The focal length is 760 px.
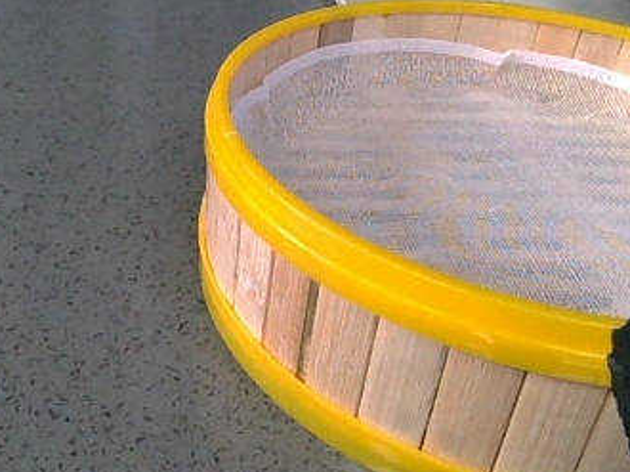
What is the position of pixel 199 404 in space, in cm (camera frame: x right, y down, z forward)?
(-3.5, 5.0, 22.9)

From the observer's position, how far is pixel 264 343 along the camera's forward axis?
225 millimetres

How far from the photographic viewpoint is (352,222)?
0.266 m

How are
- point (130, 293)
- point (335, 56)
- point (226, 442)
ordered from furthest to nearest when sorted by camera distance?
point (335, 56)
point (130, 293)
point (226, 442)

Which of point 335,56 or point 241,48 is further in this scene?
point 335,56

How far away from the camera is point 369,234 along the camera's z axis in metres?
0.263

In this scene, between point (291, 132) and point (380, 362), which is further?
point (291, 132)

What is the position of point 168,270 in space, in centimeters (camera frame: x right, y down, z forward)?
(-5.4, 1.3, 27.8)

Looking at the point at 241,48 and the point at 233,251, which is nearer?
the point at 233,251

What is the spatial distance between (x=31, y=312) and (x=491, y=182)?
17.6 centimetres

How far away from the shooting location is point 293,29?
1.022ft

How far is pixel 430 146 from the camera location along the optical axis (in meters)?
0.319

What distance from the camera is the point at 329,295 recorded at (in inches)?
7.77

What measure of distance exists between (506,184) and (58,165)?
188 millimetres

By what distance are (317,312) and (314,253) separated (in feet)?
0.058

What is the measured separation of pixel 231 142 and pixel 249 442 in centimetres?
8.7

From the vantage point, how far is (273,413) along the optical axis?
23.0cm

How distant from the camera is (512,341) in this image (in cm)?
17.8

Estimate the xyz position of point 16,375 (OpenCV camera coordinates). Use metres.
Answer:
(-0.092, 0.043, 0.227)

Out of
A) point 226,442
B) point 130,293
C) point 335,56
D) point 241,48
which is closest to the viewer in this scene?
point 226,442

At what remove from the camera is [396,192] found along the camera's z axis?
0.942 feet

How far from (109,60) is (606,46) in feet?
0.849
